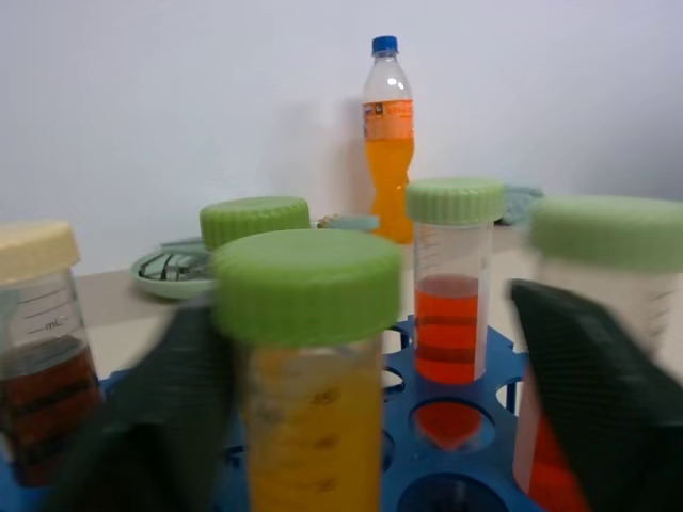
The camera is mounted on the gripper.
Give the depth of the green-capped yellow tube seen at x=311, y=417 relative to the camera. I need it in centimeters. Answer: 7.4
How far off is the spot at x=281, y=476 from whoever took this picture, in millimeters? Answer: 80
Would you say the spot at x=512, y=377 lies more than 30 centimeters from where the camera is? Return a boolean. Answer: False
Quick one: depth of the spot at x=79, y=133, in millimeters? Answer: 459
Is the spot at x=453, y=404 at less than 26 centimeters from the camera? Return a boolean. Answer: True
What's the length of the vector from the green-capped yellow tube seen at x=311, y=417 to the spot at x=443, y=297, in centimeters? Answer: 9.1
